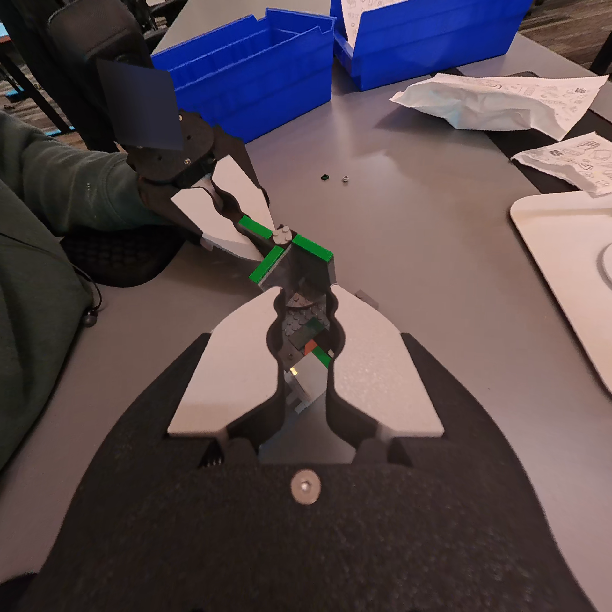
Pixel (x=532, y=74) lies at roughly 41.0 centimetres from the camera.
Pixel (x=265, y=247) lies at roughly 20.9 centimetres from the camera.
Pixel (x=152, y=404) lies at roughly 6.9 centimetres from the camera.
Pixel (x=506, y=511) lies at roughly 4.9 centimetres from the camera.
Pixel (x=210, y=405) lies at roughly 6.9 centimetres from the camera.
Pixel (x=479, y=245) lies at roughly 25.9 centimetres from the camera.
